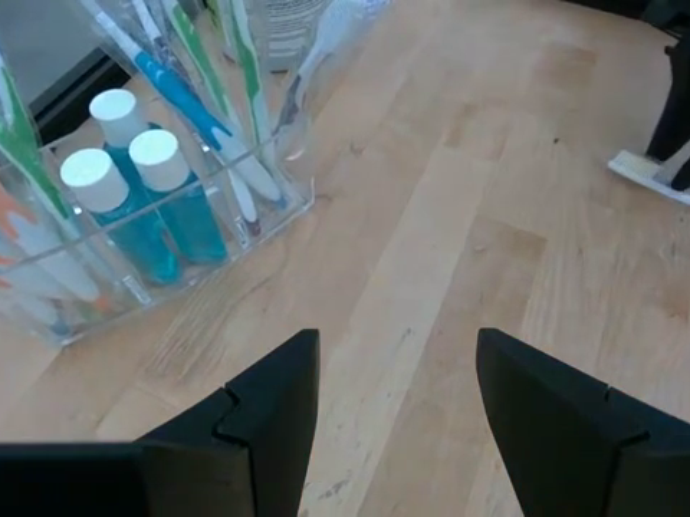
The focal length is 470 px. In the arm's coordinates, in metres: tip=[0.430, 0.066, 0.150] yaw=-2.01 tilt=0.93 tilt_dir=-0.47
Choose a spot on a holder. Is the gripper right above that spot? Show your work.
Holder: pixel (135, 187)
Going straight down, the gripper lands at: (361, 464)
Offset right in the picture ≈ -0.114 m
Offset up in the picture ≈ 0.112 m
Picture right, in the arm's axes = (cos(yaw), sin(yaw)) = (cos(-2.01), sin(-2.01)) = (-0.425, -0.905)
Picture up, in the arm's axes = (-sin(yaw), cos(yaw)) = (0.905, -0.425)
Move = offset right · picture right + offset up · picture up = -0.114 · (-0.425, -0.905) + 0.112 · (0.905, -0.425) = (0.150, 0.056) m
New position = tip + move = (0.430, 0.066) + (0.150, 0.056) = (0.580, 0.122) m
Distance to move = √(0.150² + 0.056²) = 0.160 m
Lined up (within 0.02 m)? 0.160 ≥ 0.02, so no
